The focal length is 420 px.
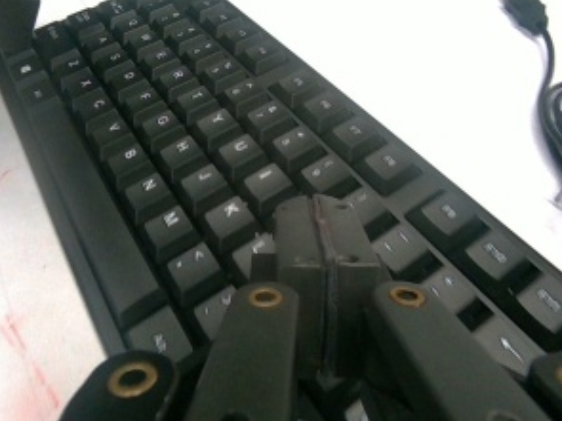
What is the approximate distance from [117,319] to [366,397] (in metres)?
0.086

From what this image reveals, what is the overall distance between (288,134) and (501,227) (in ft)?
0.268

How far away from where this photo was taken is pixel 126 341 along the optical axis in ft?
0.408

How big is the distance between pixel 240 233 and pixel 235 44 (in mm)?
107

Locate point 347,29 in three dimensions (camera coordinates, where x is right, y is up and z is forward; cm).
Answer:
(3.8, 10.5, 23.8)

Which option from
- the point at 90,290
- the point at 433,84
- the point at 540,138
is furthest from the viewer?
the point at 433,84

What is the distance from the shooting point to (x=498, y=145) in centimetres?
18.5

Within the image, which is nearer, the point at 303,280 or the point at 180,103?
the point at 303,280

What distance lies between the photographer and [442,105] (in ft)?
0.659

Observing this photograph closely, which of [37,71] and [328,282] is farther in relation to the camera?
[37,71]

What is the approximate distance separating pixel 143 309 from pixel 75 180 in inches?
2.59

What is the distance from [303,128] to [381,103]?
0.195 feet

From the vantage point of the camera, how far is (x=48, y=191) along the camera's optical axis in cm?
16.2

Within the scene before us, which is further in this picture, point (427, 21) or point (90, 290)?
point (427, 21)

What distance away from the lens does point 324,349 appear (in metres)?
0.078

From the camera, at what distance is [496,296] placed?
124mm

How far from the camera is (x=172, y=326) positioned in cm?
12.3

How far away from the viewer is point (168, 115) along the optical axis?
17.4 centimetres

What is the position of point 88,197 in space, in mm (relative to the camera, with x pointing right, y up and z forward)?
(-73, 5, 155)

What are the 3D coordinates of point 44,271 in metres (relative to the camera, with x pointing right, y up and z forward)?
(-0.091, -0.023, 0.157)

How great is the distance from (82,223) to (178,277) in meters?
0.046

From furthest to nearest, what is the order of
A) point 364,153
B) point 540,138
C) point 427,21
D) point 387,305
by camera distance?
point 427,21
point 540,138
point 364,153
point 387,305

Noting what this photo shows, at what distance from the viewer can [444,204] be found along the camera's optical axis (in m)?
0.140
